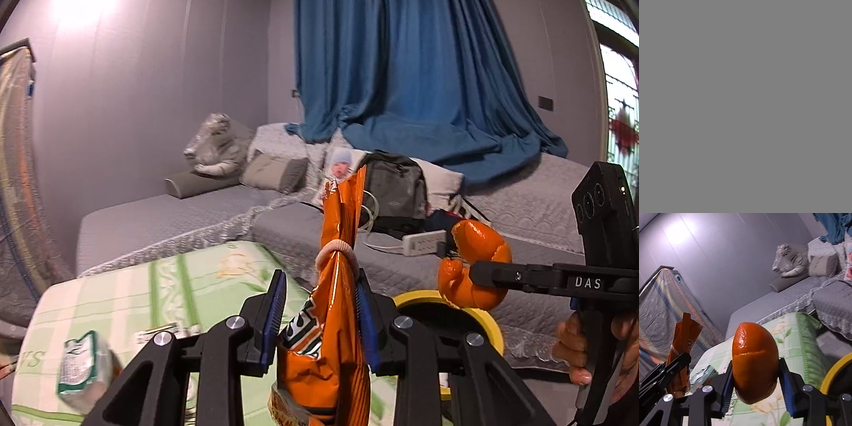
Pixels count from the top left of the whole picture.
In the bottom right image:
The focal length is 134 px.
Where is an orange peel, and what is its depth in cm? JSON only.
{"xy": [755, 360], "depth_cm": 9.4}
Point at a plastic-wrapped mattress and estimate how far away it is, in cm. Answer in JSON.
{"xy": [658, 308], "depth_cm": 141.1}
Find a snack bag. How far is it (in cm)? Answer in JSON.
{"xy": [684, 339], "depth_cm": 17.9}
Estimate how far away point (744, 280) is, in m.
1.972
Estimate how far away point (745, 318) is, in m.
1.517
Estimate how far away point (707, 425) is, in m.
0.049
